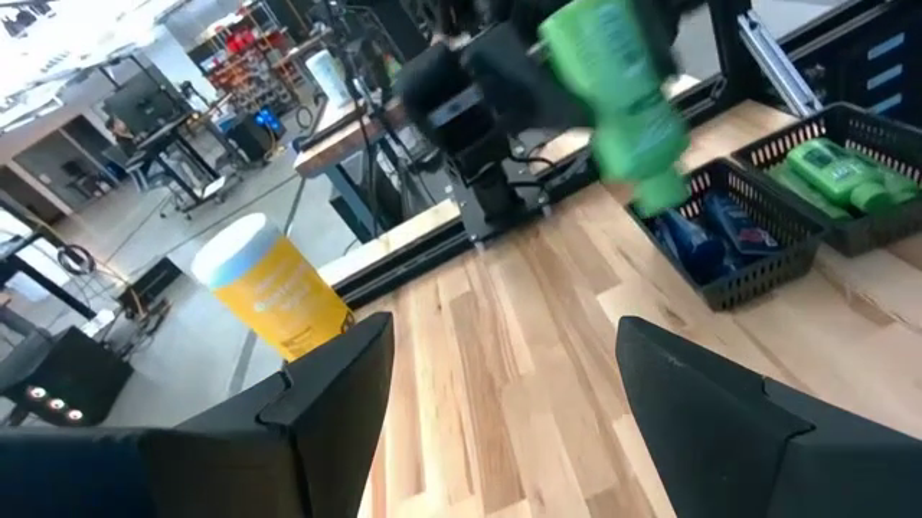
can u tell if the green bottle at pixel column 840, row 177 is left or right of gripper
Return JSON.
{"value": "right"}

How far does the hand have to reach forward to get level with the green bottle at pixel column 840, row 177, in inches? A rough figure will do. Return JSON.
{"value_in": 12}

